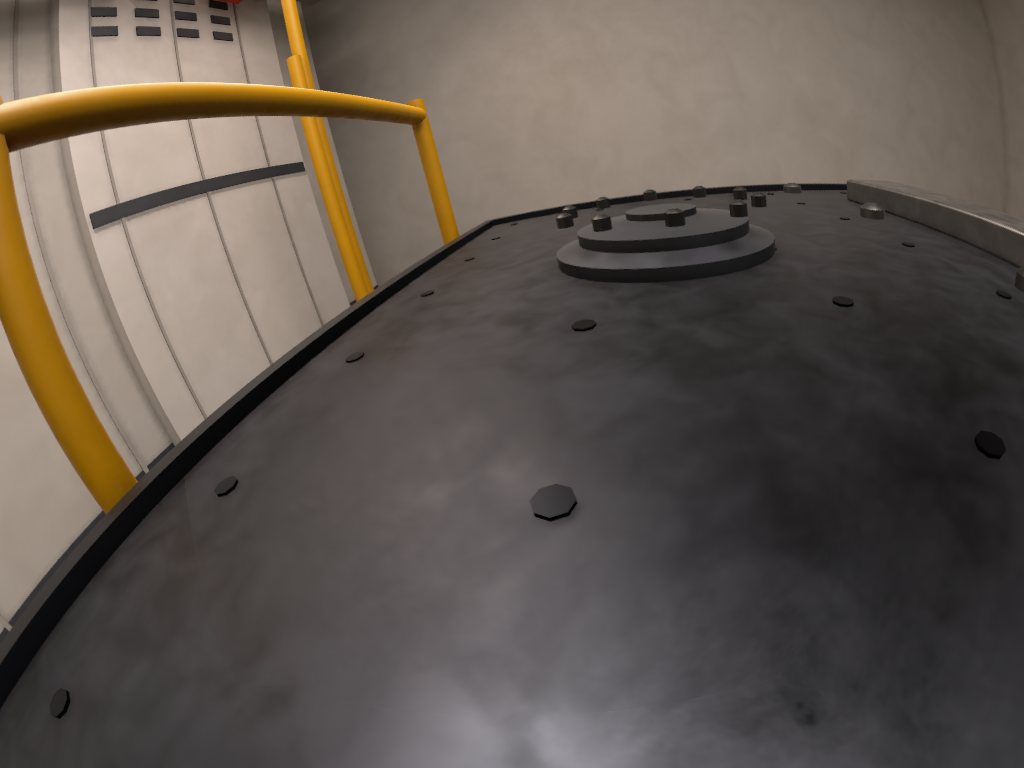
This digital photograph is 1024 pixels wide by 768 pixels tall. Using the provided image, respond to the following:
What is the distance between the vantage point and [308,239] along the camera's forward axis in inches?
94.86

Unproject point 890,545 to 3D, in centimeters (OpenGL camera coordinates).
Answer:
(16.2, -6.9, -12.0)

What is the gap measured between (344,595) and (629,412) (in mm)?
195

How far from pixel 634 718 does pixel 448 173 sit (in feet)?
13.23

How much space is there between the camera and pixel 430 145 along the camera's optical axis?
1.06m

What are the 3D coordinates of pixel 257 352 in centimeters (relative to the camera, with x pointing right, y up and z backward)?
(-136.9, 16.9, -199.2)

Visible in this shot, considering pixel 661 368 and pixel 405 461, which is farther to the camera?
pixel 661 368

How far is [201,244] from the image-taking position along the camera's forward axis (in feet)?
5.32

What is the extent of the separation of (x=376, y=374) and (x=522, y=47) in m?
3.72

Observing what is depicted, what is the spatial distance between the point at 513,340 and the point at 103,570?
1.436ft

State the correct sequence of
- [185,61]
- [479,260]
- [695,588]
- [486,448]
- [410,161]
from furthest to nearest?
[410,161] → [185,61] → [479,260] → [486,448] → [695,588]

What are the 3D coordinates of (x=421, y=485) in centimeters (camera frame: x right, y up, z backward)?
(-5.4, -6.0, -24.3)

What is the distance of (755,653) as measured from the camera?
110 millimetres

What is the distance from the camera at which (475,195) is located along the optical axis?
3.59 meters

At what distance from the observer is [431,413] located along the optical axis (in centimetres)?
31.7

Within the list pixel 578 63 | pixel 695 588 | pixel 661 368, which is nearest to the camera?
pixel 695 588

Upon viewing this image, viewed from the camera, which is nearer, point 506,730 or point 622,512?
point 506,730

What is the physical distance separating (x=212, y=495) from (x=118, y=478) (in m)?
0.15

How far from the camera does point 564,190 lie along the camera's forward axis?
341.2 centimetres

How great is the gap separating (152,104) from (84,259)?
1.60 meters

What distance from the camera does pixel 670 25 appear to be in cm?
243.4

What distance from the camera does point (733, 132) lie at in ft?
9.17

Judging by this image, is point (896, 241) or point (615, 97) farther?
point (615, 97)
